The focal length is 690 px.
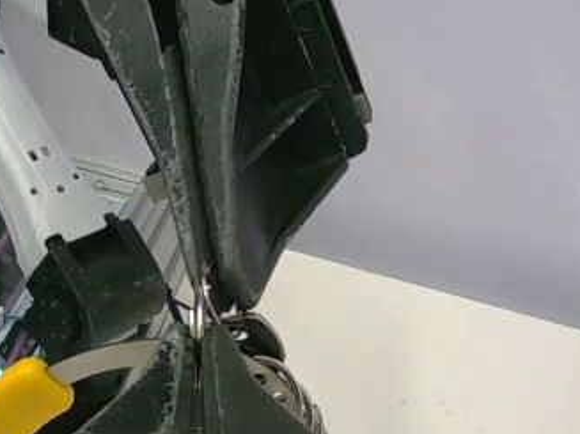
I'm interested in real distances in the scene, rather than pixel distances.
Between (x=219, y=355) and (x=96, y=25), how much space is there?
0.350 feet

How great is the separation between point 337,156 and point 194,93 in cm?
5.7

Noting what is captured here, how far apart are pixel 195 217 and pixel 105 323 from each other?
0.300m

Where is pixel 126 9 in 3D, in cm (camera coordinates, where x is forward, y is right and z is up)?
(18.2, -4.3, 5.5)

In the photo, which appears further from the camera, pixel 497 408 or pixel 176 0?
pixel 497 408

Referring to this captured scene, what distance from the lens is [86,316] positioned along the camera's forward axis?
1.400 ft

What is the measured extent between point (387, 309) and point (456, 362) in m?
0.084

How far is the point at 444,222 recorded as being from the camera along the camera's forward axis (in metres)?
0.768

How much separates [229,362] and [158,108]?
80mm

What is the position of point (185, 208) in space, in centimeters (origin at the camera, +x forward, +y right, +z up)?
(16.1, -2.5, 0.2)

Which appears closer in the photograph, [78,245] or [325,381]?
[78,245]

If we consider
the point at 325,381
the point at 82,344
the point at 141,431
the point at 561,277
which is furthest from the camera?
the point at 561,277

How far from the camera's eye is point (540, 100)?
682 millimetres

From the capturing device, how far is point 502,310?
0.743 m

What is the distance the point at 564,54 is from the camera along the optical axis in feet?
2.152

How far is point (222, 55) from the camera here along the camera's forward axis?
0.173 meters

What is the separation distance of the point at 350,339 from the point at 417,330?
7.4 centimetres

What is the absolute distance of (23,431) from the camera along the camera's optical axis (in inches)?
6.22

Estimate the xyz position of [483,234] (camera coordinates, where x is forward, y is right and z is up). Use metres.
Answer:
(0.770, 0.205, -0.020)

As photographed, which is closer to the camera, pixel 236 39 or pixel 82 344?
pixel 236 39

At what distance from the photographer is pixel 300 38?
0.204 m

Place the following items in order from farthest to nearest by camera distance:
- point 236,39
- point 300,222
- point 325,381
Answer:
1. point 325,381
2. point 300,222
3. point 236,39

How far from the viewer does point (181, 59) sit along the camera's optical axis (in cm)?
17.9
